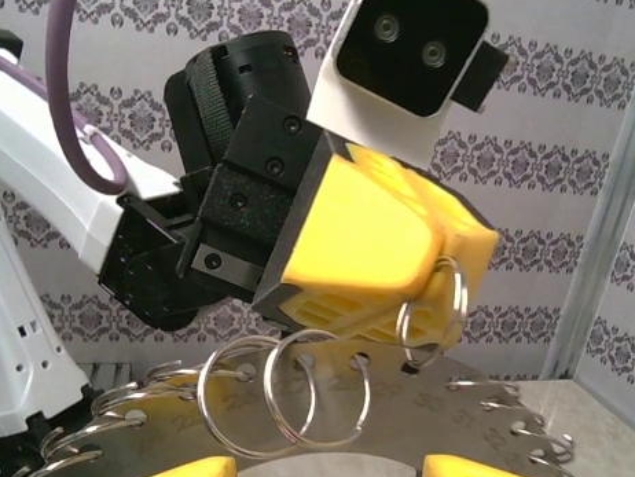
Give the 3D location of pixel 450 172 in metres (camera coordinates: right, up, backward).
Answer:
(0.192, 0.095, -0.789)

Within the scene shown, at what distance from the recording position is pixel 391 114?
7.81 inches

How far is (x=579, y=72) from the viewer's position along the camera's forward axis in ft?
2.587

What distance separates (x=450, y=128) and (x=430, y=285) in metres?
0.691

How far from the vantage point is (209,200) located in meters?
0.184

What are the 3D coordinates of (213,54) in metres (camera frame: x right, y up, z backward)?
(-0.048, 0.085, -0.258)

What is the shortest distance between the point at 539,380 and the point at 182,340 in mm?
633

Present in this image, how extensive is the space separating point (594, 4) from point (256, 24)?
47.6cm

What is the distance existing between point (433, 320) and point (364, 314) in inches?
0.71

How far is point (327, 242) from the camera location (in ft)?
0.418

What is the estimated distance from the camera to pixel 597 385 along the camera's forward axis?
34.20 inches

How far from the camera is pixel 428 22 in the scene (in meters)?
0.182

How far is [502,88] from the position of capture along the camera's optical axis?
2.519ft

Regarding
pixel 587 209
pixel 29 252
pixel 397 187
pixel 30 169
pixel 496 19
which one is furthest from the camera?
pixel 587 209

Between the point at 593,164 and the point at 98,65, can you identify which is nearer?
the point at 98,65

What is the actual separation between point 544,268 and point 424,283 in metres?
0.851

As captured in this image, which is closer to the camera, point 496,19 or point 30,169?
point 30,169

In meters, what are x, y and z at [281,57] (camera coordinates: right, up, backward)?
(-0.017, 0.085, -0.262)

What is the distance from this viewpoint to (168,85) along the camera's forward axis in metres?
0.282

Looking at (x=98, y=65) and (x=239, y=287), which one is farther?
(x=98, y=65)

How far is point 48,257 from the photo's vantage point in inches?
26.83

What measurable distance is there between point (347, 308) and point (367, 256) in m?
0.018

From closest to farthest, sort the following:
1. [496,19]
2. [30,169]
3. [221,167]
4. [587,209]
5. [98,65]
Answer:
[221,167]
[30,169]
[98,65]
[496,19]
[587,209]
